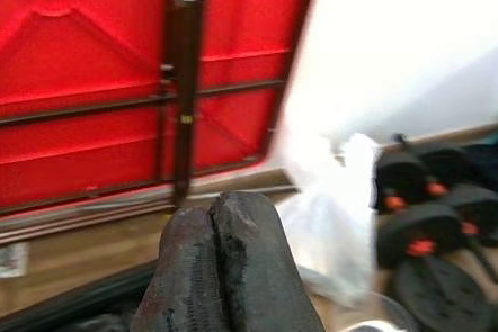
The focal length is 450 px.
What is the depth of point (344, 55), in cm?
103.7
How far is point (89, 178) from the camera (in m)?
0.895
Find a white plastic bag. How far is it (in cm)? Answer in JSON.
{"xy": [327, 221], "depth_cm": 99.3}
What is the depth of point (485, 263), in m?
1.019
